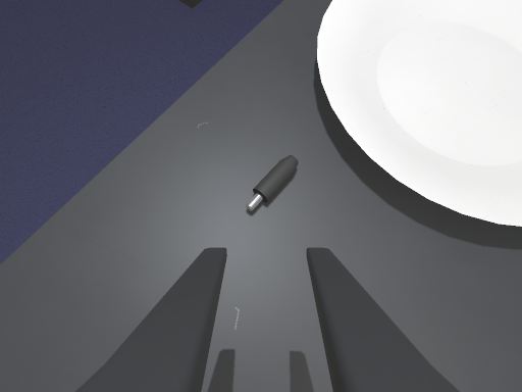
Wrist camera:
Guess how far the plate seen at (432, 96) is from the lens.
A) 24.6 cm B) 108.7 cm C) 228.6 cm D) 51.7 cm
A)
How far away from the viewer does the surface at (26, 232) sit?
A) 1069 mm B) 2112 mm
A)
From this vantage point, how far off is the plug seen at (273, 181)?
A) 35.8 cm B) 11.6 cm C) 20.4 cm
C)
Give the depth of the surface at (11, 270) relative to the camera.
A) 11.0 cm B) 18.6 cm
B)
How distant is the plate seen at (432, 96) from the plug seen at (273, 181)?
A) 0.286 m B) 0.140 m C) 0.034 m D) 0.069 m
B)
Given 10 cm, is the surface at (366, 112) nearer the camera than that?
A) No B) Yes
A)
